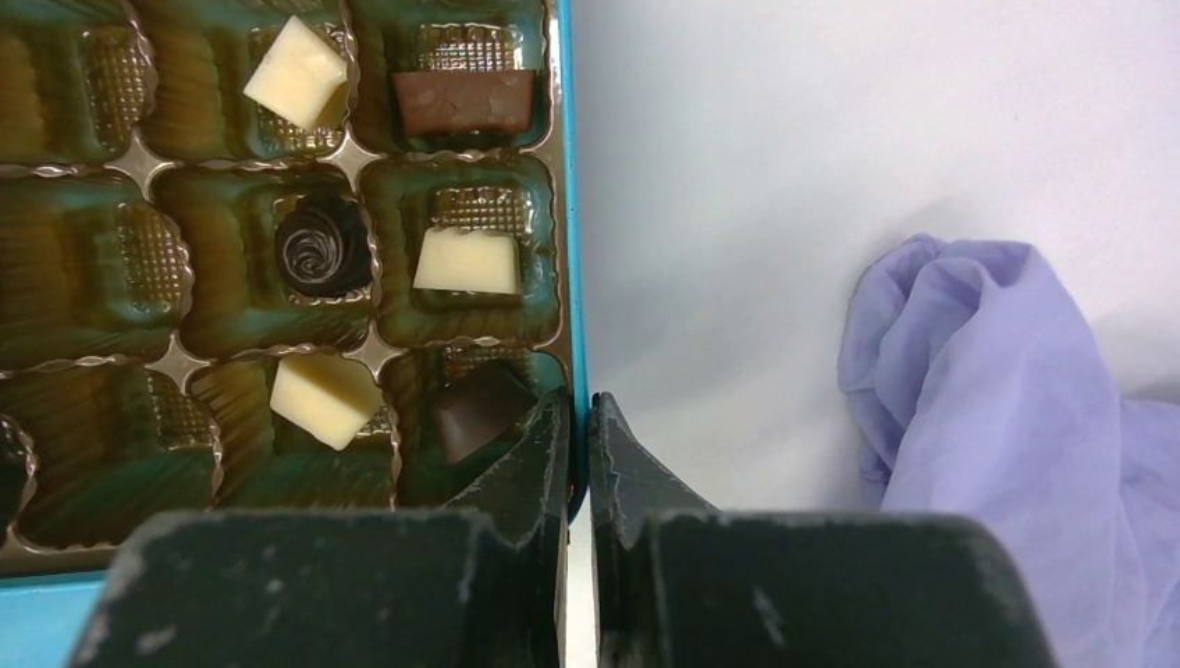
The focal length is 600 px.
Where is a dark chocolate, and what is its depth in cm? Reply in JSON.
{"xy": [322, 237], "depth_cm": 15.0}
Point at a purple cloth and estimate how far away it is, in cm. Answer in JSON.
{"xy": [1009, 441], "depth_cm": 16.2}
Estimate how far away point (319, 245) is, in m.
0.15
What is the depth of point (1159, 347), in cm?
25.7
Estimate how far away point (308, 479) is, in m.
0.15
